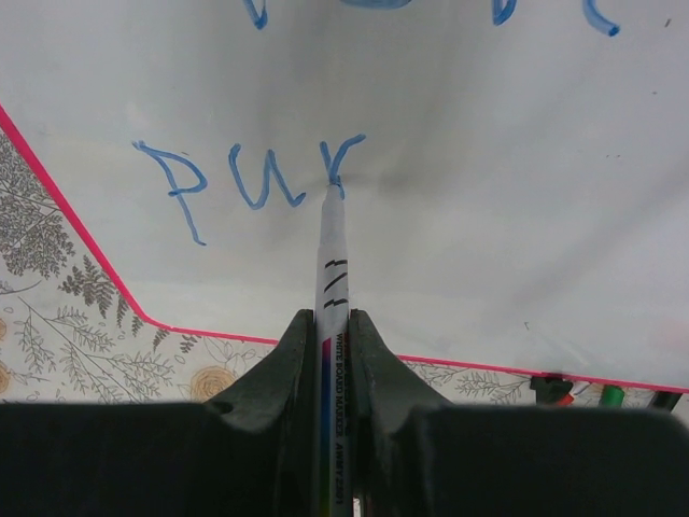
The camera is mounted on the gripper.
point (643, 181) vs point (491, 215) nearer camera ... point (643, 181)
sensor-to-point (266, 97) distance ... 14.7 cm
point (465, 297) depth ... 24.1 cm
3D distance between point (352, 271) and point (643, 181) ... 12.5 cm
